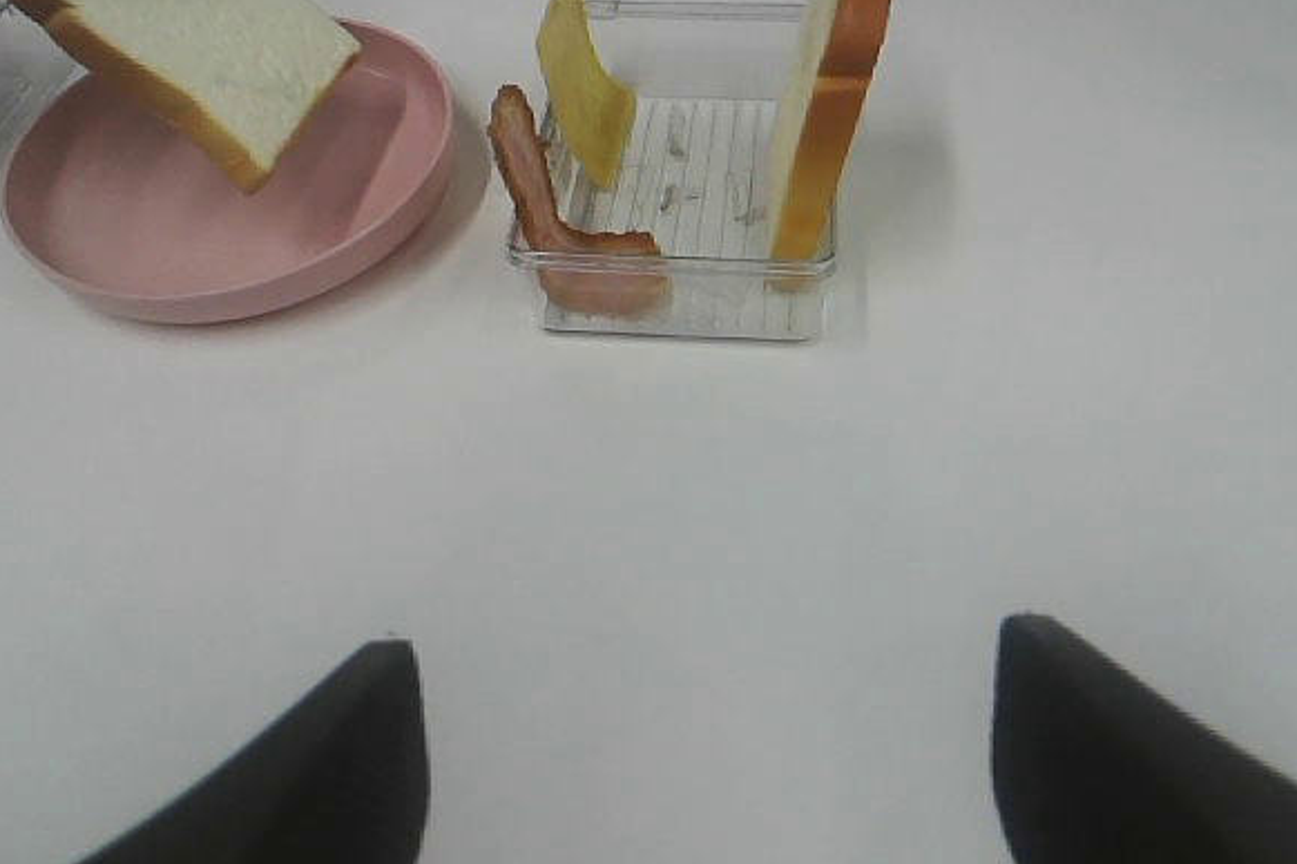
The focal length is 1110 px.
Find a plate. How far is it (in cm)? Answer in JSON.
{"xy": [204, 233], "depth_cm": 51.8}
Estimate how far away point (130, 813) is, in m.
0.354
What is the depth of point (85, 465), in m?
0.442
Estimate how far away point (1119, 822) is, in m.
0.091
